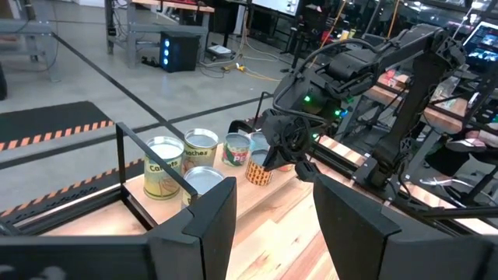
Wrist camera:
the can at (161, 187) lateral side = left
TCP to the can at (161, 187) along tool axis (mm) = 309
